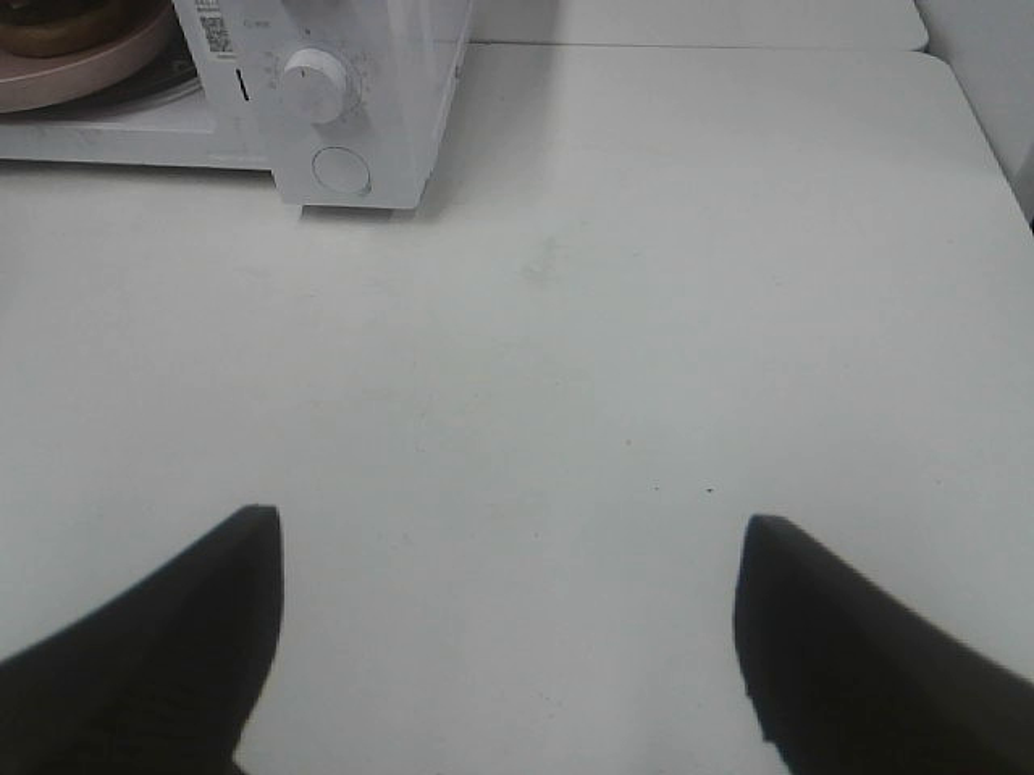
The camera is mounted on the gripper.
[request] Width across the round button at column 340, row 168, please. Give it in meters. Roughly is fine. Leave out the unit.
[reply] 0.04
